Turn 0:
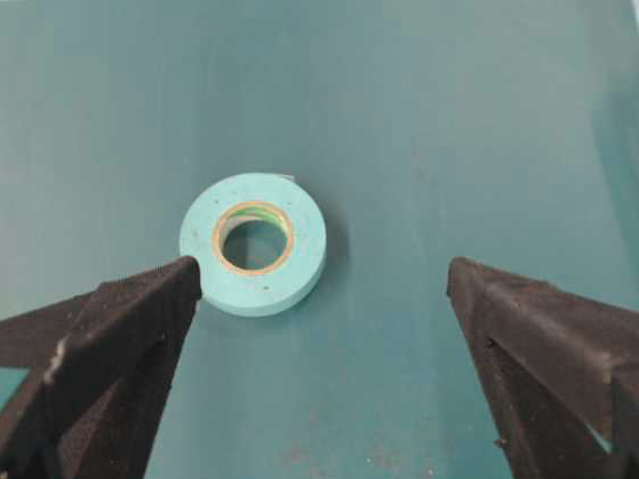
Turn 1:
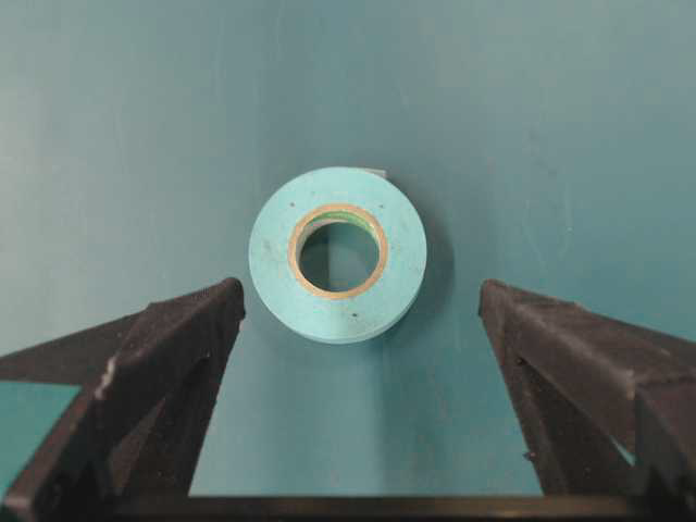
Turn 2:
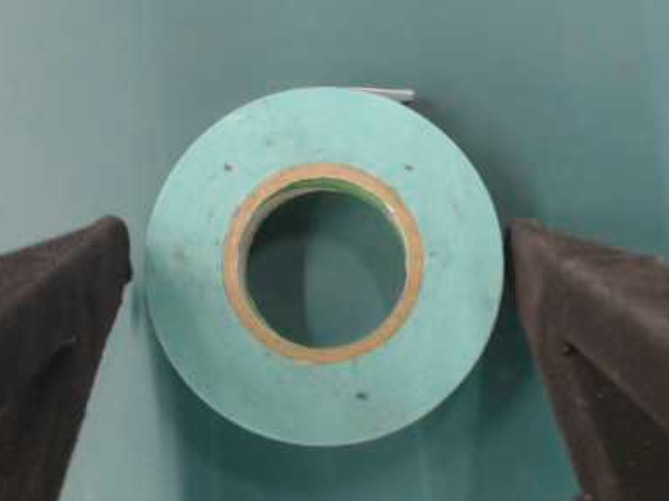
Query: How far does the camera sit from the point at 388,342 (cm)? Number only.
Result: 16.4
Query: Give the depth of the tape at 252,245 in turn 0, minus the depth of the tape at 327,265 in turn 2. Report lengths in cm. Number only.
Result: 10.1
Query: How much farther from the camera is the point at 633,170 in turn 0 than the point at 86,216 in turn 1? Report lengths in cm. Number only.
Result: 6.0
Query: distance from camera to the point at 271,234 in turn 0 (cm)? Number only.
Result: 28.0
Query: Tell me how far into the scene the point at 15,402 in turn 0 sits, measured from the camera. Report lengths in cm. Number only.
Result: 8.0
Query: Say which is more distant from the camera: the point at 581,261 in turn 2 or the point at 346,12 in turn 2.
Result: point at 346,12 in turn 2
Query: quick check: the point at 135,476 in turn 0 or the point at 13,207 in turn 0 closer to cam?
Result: point at 135,476 in turn 0
